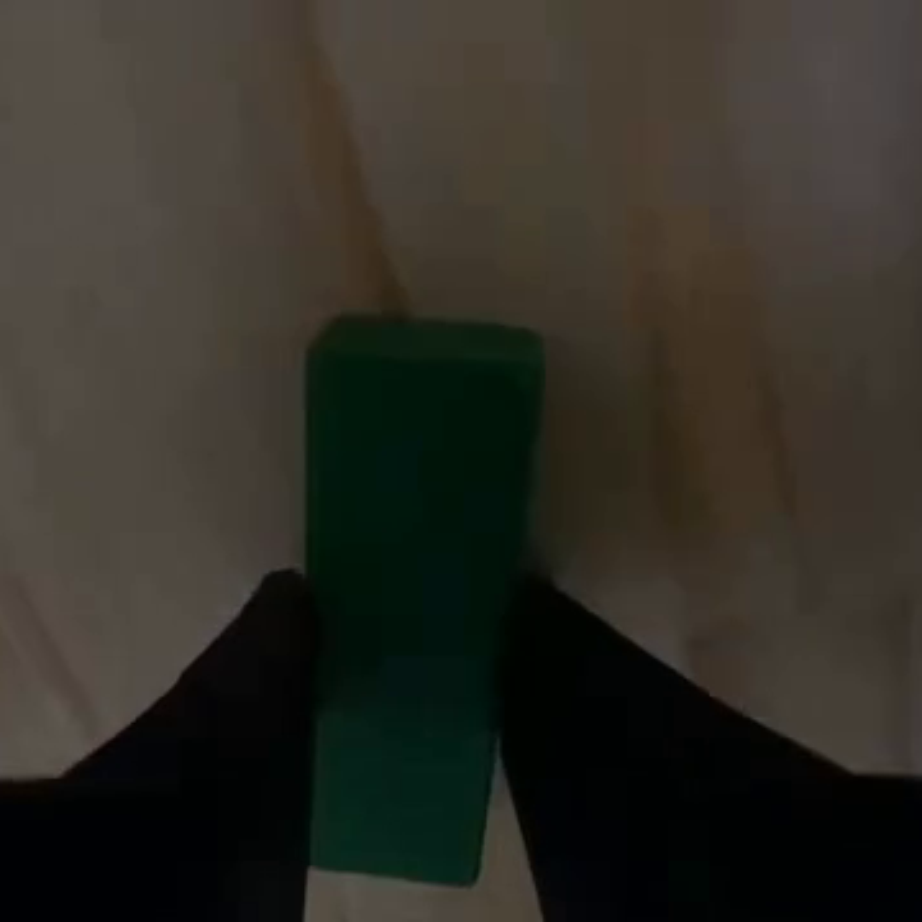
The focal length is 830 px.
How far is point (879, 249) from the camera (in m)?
0.08
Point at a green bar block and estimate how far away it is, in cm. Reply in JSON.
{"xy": [423, 388], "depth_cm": 8.0}
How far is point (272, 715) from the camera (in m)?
0.07
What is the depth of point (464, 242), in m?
0.09
